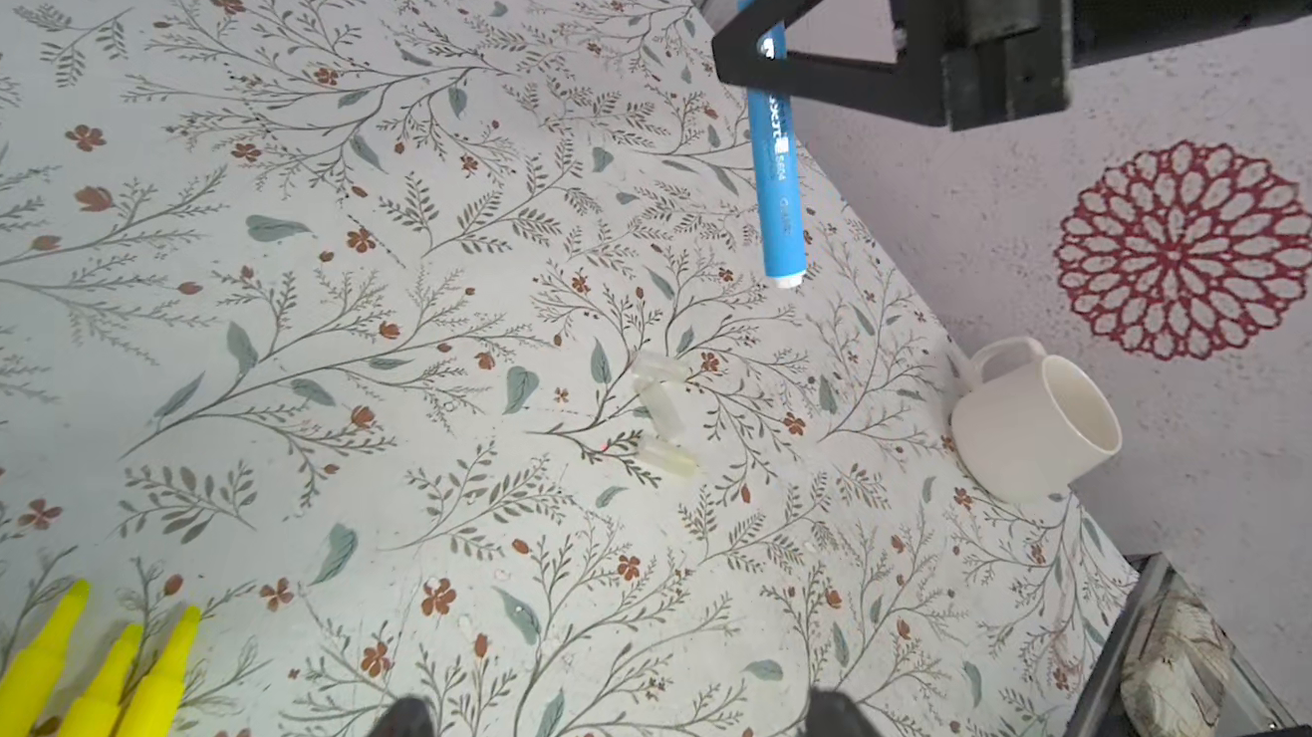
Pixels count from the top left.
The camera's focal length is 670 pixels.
how wide would u say the white mug is
Report lengths in cm. approximately 12.5 centimetres
closest to cam between the blue pen and the white mug? the blue pen
How far do you reckon the white mug near column 1036, row 431 is from the blue pen near column 775, row 172 in cm? approximately 39.8 centimetres
